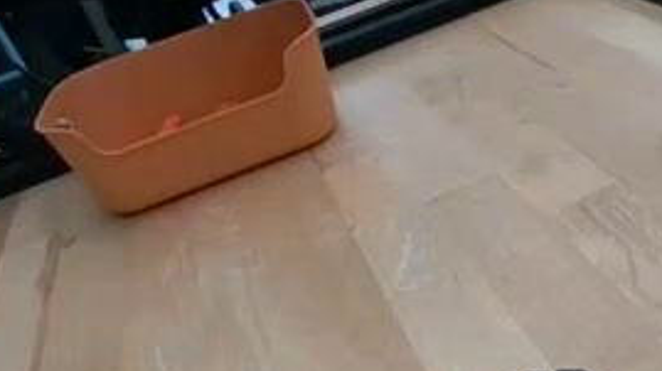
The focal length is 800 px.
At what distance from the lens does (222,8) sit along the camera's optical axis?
2.418 ft

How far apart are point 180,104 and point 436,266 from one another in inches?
13.85

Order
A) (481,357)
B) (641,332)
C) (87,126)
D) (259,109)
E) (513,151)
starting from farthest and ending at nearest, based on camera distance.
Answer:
(87,126) → (259,109) → (513,151) → (481,357) → (641,332)

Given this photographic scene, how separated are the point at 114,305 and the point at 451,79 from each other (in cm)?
29.5

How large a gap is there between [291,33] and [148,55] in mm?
113

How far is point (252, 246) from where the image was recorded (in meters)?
0.498

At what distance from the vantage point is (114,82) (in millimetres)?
681

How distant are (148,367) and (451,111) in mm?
272

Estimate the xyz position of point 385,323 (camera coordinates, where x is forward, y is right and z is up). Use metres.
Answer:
(0.381, 0.027, -0.066)

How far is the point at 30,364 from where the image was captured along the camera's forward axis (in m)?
0.472

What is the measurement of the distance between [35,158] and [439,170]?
0.403 metres

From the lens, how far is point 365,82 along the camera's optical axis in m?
0.688

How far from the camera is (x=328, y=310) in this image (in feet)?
1.339

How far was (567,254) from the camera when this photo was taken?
37.4 centimetres

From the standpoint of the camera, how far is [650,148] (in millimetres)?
428

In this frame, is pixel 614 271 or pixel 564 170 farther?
pixel 564 170

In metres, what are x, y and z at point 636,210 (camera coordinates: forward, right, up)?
(0.382, 0.153, -0.011)

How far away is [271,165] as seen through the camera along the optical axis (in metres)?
0.597

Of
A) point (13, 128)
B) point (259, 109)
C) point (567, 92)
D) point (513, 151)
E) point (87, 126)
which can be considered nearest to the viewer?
point (513, 151)

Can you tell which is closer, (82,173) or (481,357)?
(481,357)

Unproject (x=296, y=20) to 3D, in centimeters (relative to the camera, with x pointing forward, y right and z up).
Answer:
(65.9, -2.3, 12.9)

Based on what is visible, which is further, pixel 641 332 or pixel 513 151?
pixel 513 151

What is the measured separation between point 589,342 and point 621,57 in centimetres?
29.6
